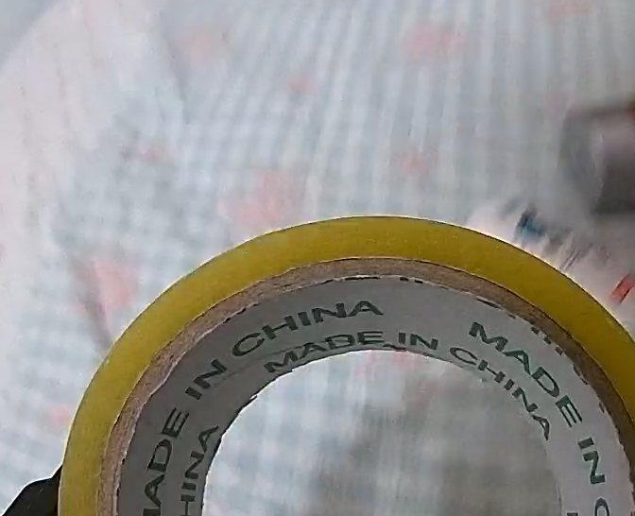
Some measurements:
- Can you tell how far the surface at (489, 353) is from the camera?
1. 21.9 cm 2. 5.9 cm 3. 9.2 cm 4. 14.2 cm
- 3
- How distant is the surface at (538, 316) from the surface at (385, 370)?
1. 16.5 cm 2. 8.1 cm 3. 33.8 cm 4. 69.2 cm
- 1
- Checking: how far is the surface at (122, 202) from my camera right now?
1. 16.9 cm 2. 67.0 cm 3. 133.4 cm 4. 33.6 cm
- 4
- Check whether the distance from the camera to the surface at (114, 506) exceeds 3 cm.
1. Yes 2. No
- 1
- the depth at the surface at (44, 395)?
1. 10.6 cm 2. 44.7 cm 3. 17.1 cm 4. 27.6 cm
- 4
- In three-dimensional space, how far apart are the surface at (114, 506) and the surface at (489, 353)?
1. 6.4 cm 2. 17.0 cm 3. 10.5 cm 4. 4.0 cm
- 1
